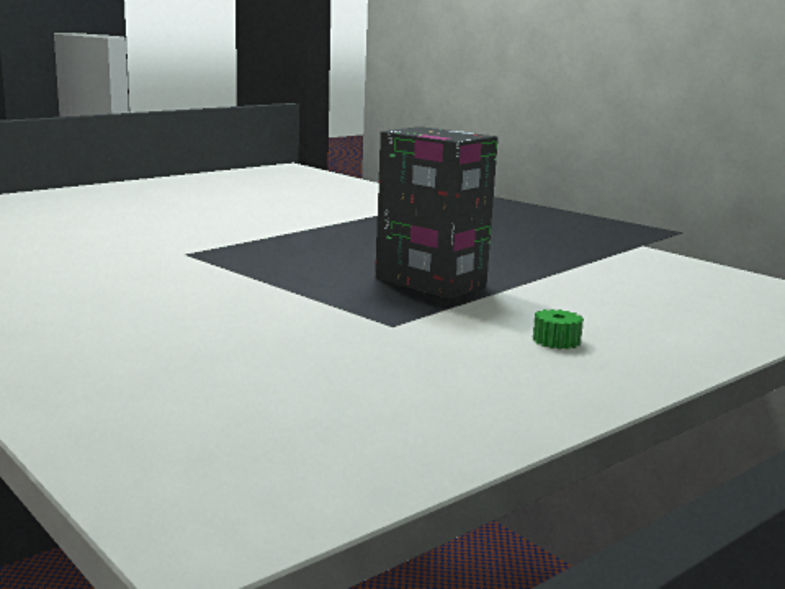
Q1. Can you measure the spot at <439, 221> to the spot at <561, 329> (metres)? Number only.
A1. 0.18

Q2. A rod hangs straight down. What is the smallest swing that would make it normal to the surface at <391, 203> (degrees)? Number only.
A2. 90

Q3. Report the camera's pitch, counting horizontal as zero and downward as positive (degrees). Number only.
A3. 17

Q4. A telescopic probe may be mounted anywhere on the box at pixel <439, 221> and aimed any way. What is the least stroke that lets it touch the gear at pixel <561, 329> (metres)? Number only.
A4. 0.11

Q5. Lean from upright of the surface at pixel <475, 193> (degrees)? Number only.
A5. 0

